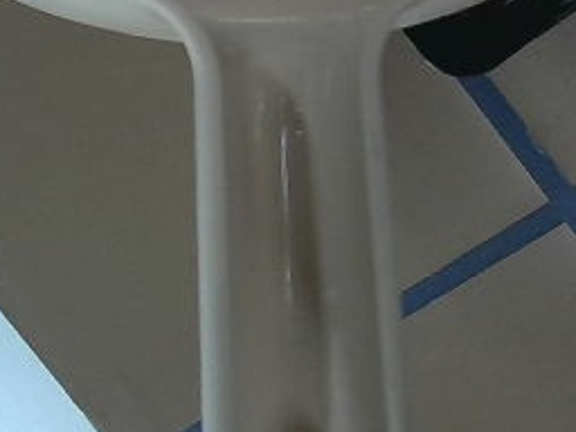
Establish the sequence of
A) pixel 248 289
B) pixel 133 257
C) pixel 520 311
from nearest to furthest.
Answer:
pixel 248 289
pixel 520 311
pixel 133 257

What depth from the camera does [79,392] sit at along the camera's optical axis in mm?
482

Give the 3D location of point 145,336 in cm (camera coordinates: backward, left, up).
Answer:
(-46.3, 6.4, -5.4)

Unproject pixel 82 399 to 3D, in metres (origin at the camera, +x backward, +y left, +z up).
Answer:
(-0.483, 0.096, -0.085)

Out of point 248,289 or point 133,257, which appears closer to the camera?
point 248,289

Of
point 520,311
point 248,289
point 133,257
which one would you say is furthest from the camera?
point 133,257

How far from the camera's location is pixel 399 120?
1.325ft

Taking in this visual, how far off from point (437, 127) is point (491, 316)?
0.08 m

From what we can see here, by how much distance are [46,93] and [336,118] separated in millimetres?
302

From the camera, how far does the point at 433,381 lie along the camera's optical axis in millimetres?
438

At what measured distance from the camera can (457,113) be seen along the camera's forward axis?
39.9 cm

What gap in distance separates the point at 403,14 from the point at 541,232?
25.3 centimetres

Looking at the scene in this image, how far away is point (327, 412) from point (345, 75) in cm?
5.0

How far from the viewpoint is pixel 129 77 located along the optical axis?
424 mm

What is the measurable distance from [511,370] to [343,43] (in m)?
0.30

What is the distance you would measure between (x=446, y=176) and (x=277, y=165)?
0.26 m

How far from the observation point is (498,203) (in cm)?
40.7

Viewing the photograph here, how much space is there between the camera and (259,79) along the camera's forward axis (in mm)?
161

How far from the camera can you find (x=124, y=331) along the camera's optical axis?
1.524 feet

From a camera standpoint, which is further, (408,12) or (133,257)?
(133,257)

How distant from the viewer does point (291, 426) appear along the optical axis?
149mm

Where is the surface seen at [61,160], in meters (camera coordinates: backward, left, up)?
(-0.444, 0.097, 0.024)

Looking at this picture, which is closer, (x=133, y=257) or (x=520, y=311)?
(x=520, y=311)
